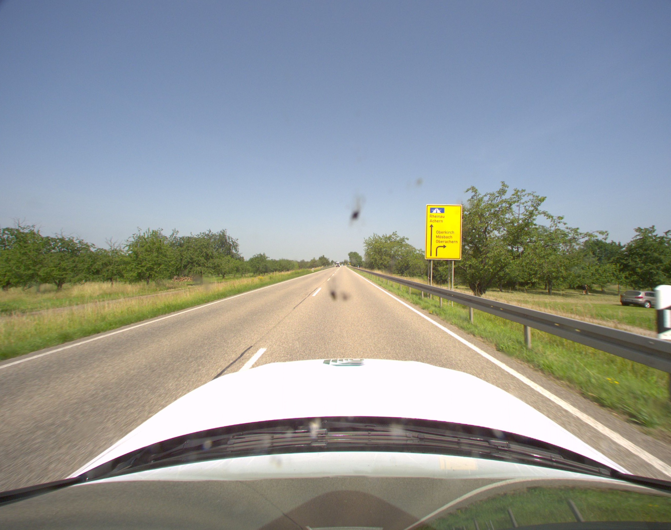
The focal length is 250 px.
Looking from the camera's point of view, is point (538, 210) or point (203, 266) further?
point (203, 266)

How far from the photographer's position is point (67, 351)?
4.55 meters

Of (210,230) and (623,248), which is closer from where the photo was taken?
(623,248)

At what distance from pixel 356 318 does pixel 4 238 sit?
52.4 meters

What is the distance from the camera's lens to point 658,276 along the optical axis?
104ft

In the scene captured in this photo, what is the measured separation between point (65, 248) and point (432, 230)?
49338 mm

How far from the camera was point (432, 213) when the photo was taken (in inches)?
475

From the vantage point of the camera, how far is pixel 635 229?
37036 millimetres

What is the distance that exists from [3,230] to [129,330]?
47.9 metres

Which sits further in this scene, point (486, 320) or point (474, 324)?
point (486, 320)

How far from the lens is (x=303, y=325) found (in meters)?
6.34

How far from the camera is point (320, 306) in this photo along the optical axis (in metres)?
9.38

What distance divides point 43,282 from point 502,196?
42.7 m

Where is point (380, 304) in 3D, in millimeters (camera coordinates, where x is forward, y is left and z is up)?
(9540, -1551, -1555)

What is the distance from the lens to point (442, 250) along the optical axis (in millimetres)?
12049

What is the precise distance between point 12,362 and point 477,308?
8770 millimetres

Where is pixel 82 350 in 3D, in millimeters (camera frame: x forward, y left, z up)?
(4595, 4714, -1579)

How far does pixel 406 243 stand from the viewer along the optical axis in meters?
41.3

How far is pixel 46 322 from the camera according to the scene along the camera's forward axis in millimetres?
7262

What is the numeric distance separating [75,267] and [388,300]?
47.9 meters

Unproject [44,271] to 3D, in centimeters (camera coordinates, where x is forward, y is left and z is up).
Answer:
(2664, 3133, -81)

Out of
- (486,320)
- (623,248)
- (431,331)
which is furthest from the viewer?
(623,248)

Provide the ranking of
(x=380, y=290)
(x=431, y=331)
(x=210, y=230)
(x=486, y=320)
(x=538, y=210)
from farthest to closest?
(x=210, y=230), (x=380, y=290), (x=538, y=210), (x=486, y=320), (x=431, y=331)
